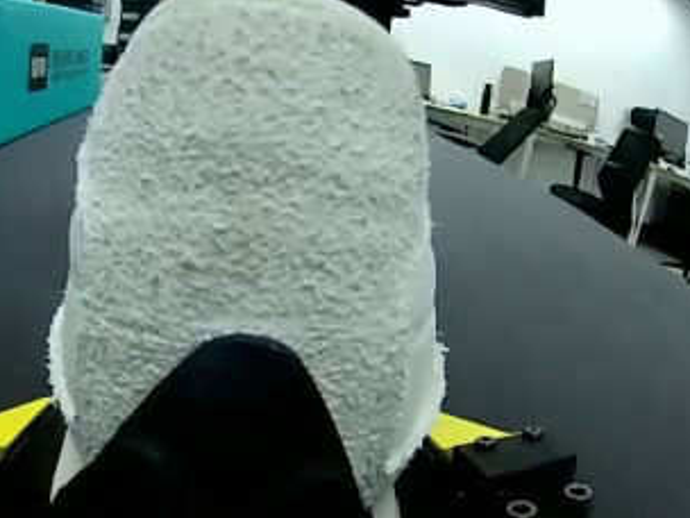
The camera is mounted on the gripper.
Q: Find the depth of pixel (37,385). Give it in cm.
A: 13.3cm.
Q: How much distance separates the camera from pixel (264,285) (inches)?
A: 2.7in.
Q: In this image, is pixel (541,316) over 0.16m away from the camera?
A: Yes.
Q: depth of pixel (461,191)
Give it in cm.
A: 53.5cm.
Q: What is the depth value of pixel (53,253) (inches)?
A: 8.6in.
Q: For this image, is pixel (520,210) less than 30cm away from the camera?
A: No.
